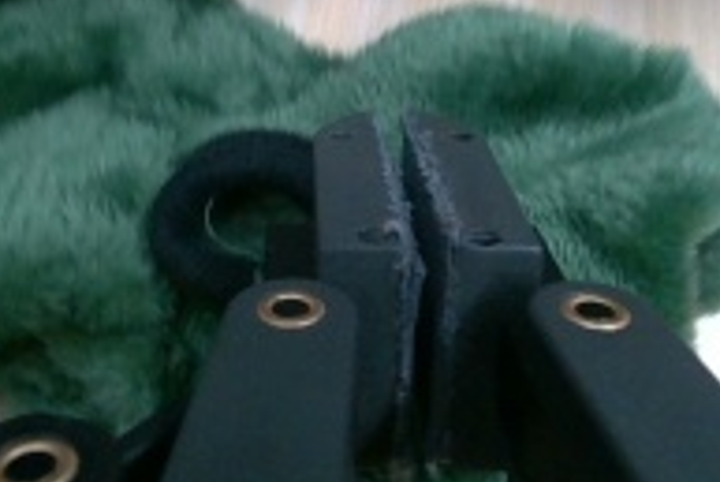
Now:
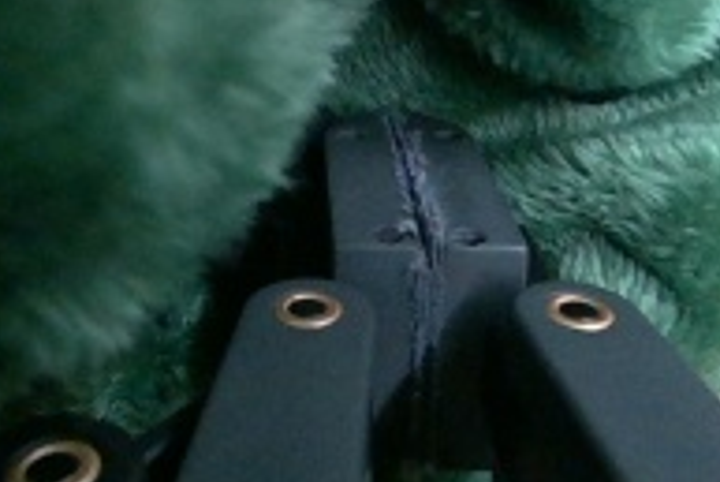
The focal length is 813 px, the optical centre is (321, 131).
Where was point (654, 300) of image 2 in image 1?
hidden
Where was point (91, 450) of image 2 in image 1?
on the gripper
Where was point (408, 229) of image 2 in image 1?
on the gripper
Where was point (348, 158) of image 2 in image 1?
on the gripper
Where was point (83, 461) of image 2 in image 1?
on the gripper
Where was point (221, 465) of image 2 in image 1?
on the gripper
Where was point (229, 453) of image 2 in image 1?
on the gripper
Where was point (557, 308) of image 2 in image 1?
on the gripper
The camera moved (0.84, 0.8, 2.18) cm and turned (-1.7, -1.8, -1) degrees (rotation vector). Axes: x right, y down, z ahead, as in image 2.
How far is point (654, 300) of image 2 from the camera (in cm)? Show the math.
Same point in image 1: hidden, so can't triangulate
Estimated depth ≈ 8.9 cm
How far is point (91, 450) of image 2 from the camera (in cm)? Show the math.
Same point in image 1: it moves with the camera, so can't triangulate
Estimated depth ≈ 5.7 cm
